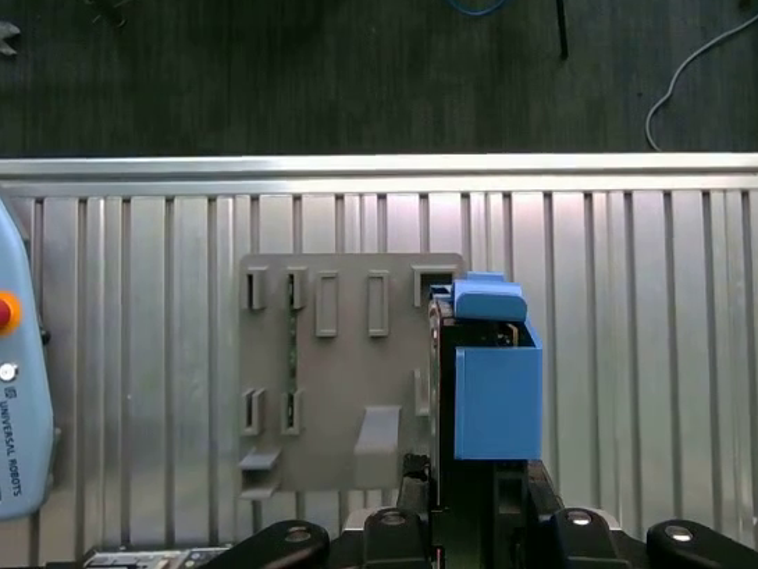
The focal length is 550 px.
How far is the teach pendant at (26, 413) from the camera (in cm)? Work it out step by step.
Actual size ≈ 21.8 cm
Endpoints: (26, 253), (26, 515)
Size in pixels = 515 − 253 = 262 px
Distance from the camera = focal length × actual size / size in pixels = 550 × 21.8 / 262 = 45.8 cm
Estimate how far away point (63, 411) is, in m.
0.496
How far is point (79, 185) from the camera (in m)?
0.507
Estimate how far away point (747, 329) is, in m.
0.534
